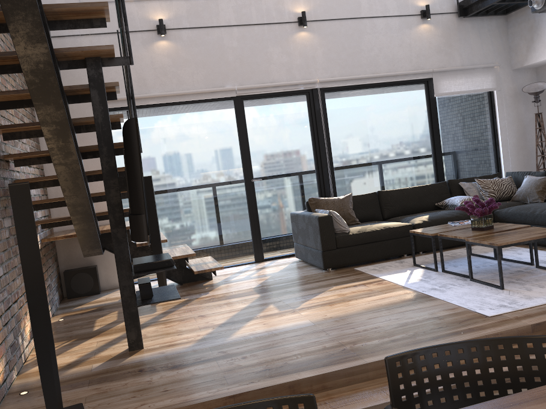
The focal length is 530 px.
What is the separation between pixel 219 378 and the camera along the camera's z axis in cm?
296

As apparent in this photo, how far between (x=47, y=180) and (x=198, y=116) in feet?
7.49

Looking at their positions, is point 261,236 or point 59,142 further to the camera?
point 261,236

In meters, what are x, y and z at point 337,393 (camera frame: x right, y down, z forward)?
(0.34, 1.00, 2.80)

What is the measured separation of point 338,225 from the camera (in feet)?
18.2

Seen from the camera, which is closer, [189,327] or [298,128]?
[189,327]

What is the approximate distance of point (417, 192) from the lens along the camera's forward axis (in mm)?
6506

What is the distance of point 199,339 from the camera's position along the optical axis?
3719mm

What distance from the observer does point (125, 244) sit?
11.9 feet

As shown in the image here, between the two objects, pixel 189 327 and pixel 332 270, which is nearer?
pixel 189 327

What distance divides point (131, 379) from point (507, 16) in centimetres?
686

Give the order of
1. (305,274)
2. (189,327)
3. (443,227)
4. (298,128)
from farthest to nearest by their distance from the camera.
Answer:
(298,128) → (305,274) → (443,227) → (189,327)

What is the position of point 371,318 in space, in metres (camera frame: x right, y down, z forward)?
(0.68, 0.79, 3.70)

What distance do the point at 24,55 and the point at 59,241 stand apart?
328 cm

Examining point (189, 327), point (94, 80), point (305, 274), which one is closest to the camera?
point (94, 80)

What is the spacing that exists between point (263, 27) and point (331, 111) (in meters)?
1.32

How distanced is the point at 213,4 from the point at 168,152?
1834 mm

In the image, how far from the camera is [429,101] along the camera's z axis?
714 cm

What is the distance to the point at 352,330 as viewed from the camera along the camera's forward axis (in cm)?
350

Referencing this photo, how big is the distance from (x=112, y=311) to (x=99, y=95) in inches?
87.9

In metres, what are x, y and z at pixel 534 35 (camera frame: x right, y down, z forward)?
(3.38, -2.19, 6.91)

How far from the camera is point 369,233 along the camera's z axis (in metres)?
5.56

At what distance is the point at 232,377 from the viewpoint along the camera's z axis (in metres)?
2.95
